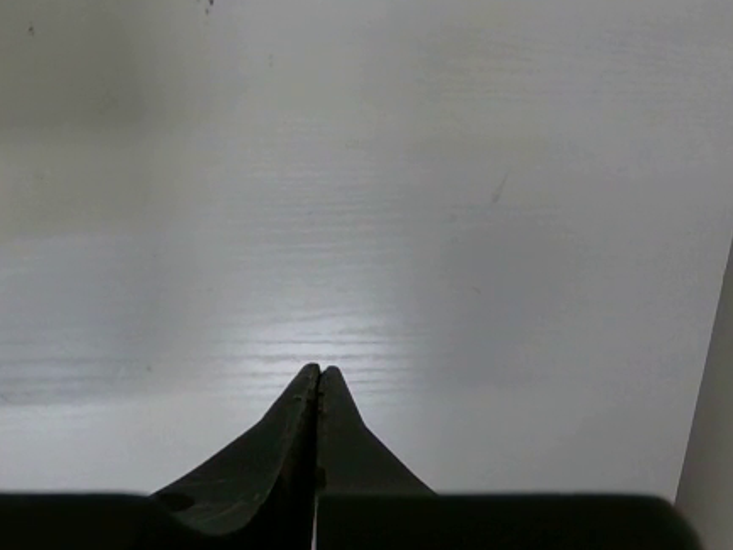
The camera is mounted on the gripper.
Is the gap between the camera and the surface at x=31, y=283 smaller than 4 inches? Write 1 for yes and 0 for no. 0
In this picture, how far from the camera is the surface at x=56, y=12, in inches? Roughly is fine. 8 inches.
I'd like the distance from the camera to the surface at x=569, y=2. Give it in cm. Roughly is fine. 25 centimeters.
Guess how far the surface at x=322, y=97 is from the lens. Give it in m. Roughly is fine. 0.24 meters.
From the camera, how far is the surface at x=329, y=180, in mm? 246 millimeters.
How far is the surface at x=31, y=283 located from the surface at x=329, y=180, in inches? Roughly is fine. 4 inches.
